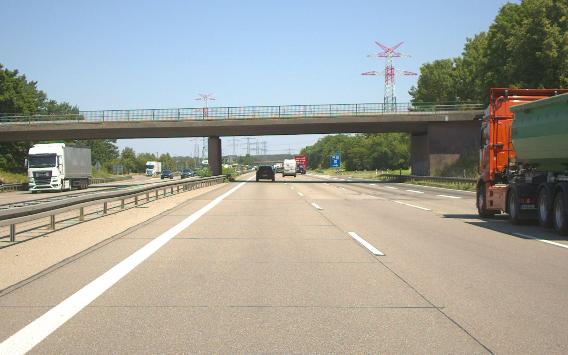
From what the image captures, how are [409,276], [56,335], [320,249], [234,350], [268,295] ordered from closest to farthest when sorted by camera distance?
[234,350], [56,335], [268,295], [409,276], [320,249]

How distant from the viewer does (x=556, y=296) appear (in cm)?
1203

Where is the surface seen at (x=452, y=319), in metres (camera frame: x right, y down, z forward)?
(1.71, 1.45, 10.20)

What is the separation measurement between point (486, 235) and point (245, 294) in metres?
11.6

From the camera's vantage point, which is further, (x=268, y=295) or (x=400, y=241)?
(x=400, y=241)

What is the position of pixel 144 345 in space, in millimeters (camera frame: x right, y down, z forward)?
(-1161, 1442, 8579)

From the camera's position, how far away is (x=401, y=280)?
13599 mm

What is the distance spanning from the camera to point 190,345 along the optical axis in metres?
8.52

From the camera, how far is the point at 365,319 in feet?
33.3

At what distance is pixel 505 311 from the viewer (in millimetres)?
10713

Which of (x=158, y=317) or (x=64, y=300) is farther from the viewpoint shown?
(x=64, y=300)

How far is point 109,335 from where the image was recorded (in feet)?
29.8

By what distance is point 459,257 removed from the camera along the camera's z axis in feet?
56.1

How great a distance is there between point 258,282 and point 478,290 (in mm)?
2839

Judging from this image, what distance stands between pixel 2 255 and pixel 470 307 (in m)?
9.10

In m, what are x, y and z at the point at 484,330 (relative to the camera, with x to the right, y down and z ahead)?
(1.91, 1.46, 9.56)

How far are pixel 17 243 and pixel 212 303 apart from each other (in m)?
9.75

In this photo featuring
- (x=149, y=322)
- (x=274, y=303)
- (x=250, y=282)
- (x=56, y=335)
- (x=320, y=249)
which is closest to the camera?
(x=56, y=335)

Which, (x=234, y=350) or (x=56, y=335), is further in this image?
(x=56, y=335)

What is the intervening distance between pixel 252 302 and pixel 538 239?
1140cm

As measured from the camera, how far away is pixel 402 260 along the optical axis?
53.8 ft

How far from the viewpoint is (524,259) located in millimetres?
16770

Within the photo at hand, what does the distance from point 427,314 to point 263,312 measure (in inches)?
67.1
